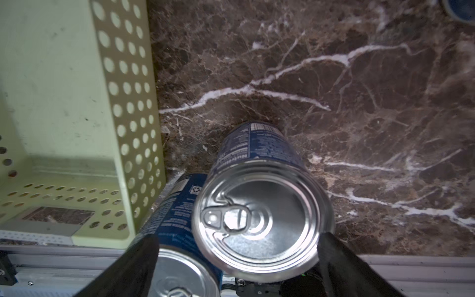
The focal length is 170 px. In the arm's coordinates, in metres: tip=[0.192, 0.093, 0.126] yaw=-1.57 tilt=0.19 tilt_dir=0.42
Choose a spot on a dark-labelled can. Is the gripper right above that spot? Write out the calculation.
Dark-labelled can: at (263, 212)
Spot straight below the gripper: (237, 238)
Offset right in the image ≈ 0.014 m
Offset up in the image ≈ 0.016 m
Image right, in the arm's axes = (cos(yaw), sin(yaw)) = (cos(-1.57), sin(-1.57)) = (0.001, -1.000)
Image up, in the arm's axes = (-sin(yaw), cos(yaw)) = (1.000, 0.001)
Move = offset right × image right + offset up × image up = 0.014 × (0.001, -1.000) + 0.016 × (1.000, 0.001) = (0.016, -0.014) m
New position = tip + move = (0.192, 0.093) + (0.016, -0.014) = (0.208, 0.079) m
Length of the move = √(0.016² + (-0.014)²) = 0.021 m
Lined up (within 0.02 m)? 0.021 ≥ 0.02, so no
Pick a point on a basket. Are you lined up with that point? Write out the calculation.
Basket: at (83, 170)
Spot straight below the gripper: (237, 238)
Offset right in the image ≈ -0.225 m
Offset up in the image ≈ -0.018 m (measured parallel to the ground, though from here the point appears above the landing spot)
Image right, in the arm's axes = (cos(yaw), sin(yaw)) = (cos(-1.57), sin(-1.57)) = (0.001, -1.000)
Image up, in the arm's axes = (-sin(yaw), cos(yaw)) = (1.000, 0.001)
Move = offset right × image right + offset up × image up = -0.225 × (0.001, -1.000) + (-0.018) × (1.000, 0.001) = (-0.018, 0.225) m
New position = tip + move = (0.192, 0.093) + (-0.018, 0.225) = (0.174, 0.318) m
Length of the move = √((-0.018)² + 0.225²) = 0.226 m
Lined up (within 0.02 m)? 0.226 ≥ 0.02, so no
